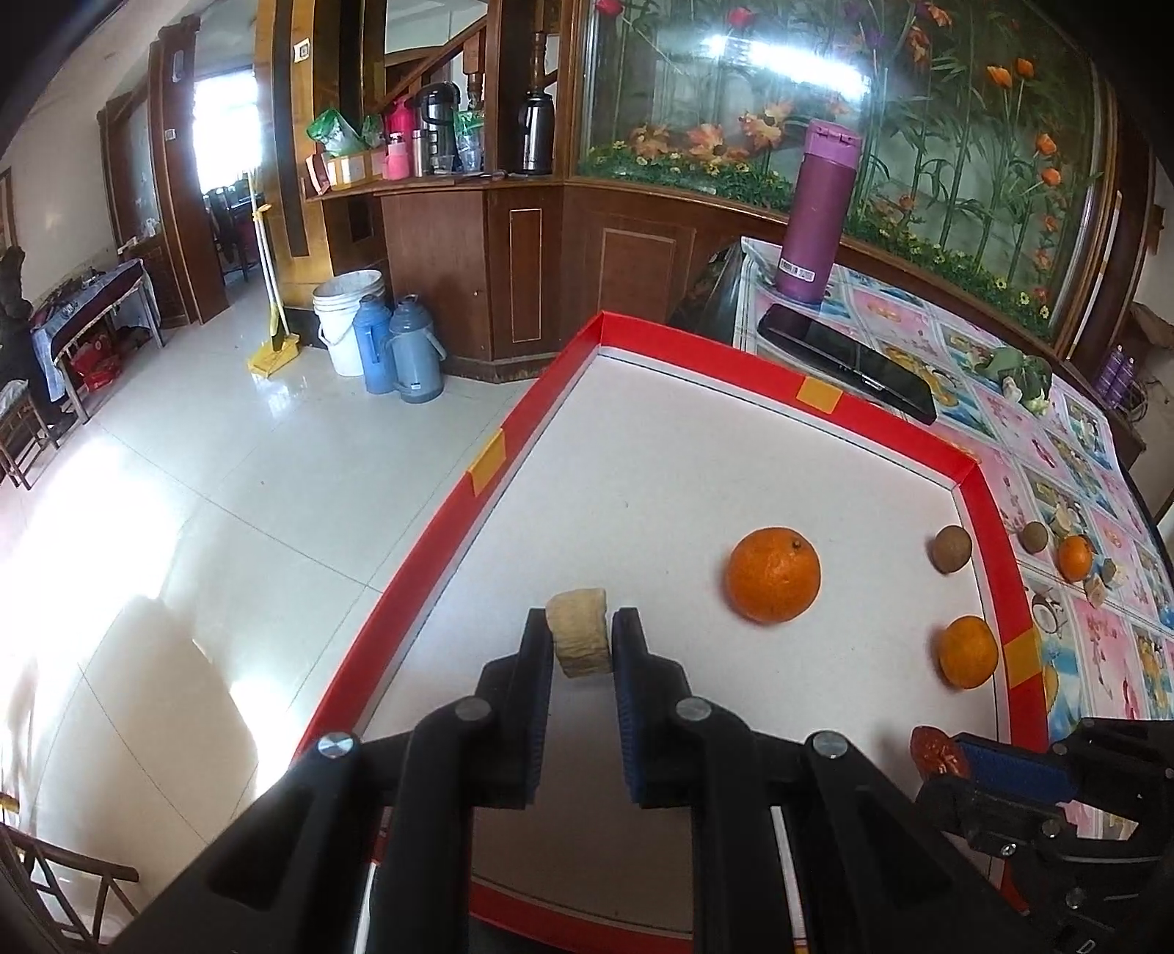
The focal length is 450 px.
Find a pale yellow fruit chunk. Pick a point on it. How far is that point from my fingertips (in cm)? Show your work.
Where the fingertips would meet: pixel (579, 623), depth ≈ 13.1 cm
Pale yellow fruit chunk: pixel (580, 641), depth ≈ 10.7 cm
Ahead = object depth - fingertip depth = 10.7 - 13.1 = -2.4 cm
Right of the fingertips ≈ 0.0 cm
Down from the fingertips ≈ -0.2 cm
Total distance = √(ahead² + right² + down²) = √((-2.4)² + 0.0² + (-0.2)²) = 2.4 cm
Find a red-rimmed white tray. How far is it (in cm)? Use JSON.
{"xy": [514, 434], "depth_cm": 17.6}
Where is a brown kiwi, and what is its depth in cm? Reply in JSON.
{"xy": [952, 549], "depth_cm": 16.9}
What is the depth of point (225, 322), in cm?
214.4
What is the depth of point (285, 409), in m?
1.482
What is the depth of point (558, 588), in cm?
15.4
